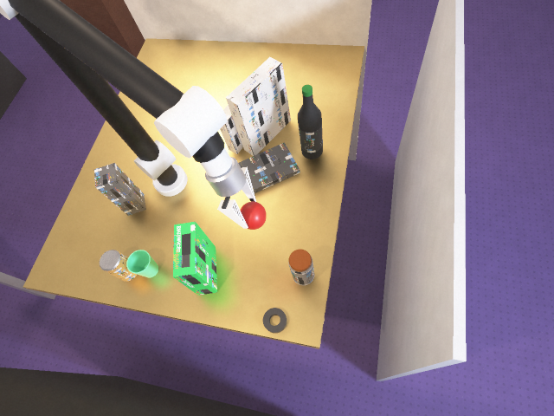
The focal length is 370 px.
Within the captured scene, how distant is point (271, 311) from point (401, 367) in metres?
0.43

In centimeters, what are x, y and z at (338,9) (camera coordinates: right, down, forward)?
(23.1, -74.1, 138.5)

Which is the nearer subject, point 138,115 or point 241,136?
point 241,136

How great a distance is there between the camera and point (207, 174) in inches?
30.17

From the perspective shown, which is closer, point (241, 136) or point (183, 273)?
point (183, 273)

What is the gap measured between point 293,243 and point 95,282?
0.65 m

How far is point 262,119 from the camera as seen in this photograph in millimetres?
1237

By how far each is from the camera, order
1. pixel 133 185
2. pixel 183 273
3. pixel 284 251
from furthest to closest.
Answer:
1. pixel 133 185
2. pixel 284 251
3. pixel 183 273

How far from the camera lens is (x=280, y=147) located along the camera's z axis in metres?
1.31

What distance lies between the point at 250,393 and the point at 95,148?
50.85 inches

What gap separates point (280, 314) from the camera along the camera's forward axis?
1059 mm

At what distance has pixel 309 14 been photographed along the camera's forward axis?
1.43m

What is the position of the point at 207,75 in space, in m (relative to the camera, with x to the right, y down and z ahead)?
(-0.291, -0.552, 1.551)

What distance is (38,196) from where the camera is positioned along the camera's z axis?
2.45m

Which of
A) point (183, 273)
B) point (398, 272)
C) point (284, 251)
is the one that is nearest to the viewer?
point (183, 273)

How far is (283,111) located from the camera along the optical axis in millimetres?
1310

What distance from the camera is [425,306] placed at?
885 millimetres

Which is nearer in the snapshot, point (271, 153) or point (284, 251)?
point (284, 251)

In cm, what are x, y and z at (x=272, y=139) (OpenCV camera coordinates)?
(-1.7, -25.2, 135.8)

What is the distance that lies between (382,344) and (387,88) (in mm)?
1631

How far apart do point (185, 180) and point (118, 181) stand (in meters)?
0.24

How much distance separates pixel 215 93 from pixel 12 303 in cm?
173.7

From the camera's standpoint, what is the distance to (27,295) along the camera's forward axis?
213.7 centimetres
